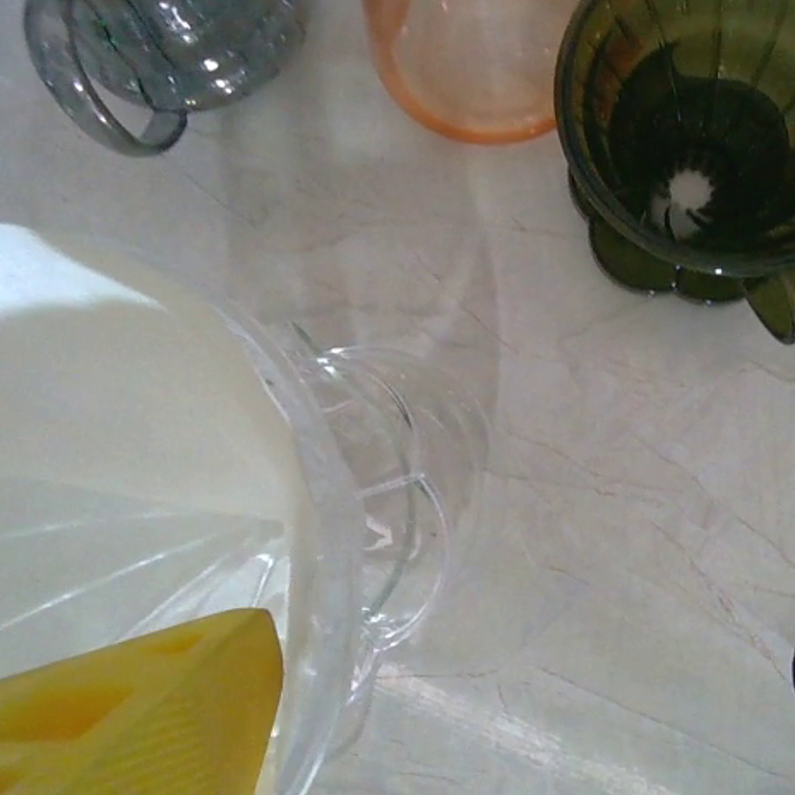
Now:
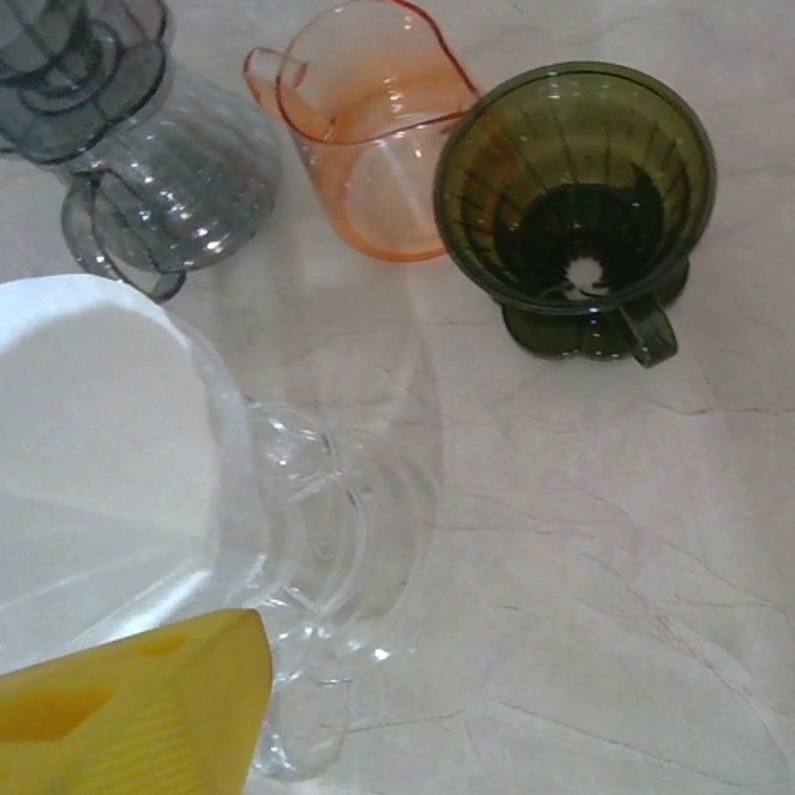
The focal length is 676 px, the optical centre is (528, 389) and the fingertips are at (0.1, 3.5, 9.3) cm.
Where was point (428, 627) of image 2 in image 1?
[466, 580]
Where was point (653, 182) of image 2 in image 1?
out of view
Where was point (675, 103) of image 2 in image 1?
out of view
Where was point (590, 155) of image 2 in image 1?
[745, 43]
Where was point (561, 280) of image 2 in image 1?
[663, 195]
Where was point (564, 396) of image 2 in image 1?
[648, 339]
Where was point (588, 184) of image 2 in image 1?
[729, 80]
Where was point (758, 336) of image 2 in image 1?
out of view
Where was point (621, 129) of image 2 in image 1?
out of view
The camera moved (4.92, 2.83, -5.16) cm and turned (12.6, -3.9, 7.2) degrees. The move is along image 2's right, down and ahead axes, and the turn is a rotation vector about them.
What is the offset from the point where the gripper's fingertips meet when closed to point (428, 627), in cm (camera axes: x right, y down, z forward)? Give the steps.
Same point in image 1: (466, 580)
Lens distortion: small
Corrected for the turn = (466, 580) rotated by (-12.6, 3.9, -7.2) degrees = (545, 757)
Disparity in y = 757 − 627 = 130 px
Pixels from centre = 757 − 389 = 368 px
Depth = (focal length × move down − pixels from centre × move ahead) ÷ disparity = (676 × 2.83 − 368 × (-5.16)) ÷ 130 = (1913.08 − (-1898.88)) ÷ 130 = 3811.96 ÷ 130 = 29.3 cm
Right of the camera = (x − centre x) × depth ÷ focal length = (428 − 528) × 29.3 ÷ 676 = -4.3 cm
Down from the camera = (y − centre y) × depth ÷ focal length = (627 − 389) × 29.3 ÷ 676 = 10.3 cm
From the fingertips = (right, down, depth) − fingertips = (-4.3, 10.3, 29.3) − (0.1, 3.5, 9.3) = (-4.4, 6.8, 20.0) cm
If I closed now, would that point be between the fingertips? no
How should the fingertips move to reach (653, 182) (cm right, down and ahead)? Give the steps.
Same point in image 1: out of view, so can't triangulate
Depth by eye ≈ 27.8 cm
Right of the camera = (x − centre x) × depth ÷ focal length = (653 − 528) × 27.8 ÷ 676 = 5.1 cm
Down from the camera = (y − centre y) × depth ÷ focal length = (182 − 389) × 27.8 ÷ 676 = -8.5 cm
From the fingertips = (right, down, depth) − fingertips = (5.1, -8.5, 27.8) − (0.1, 3.5, 9.3) = (5.0, -12.0, 18.5) cm
If I closed now, would that point be between the fingertips? no
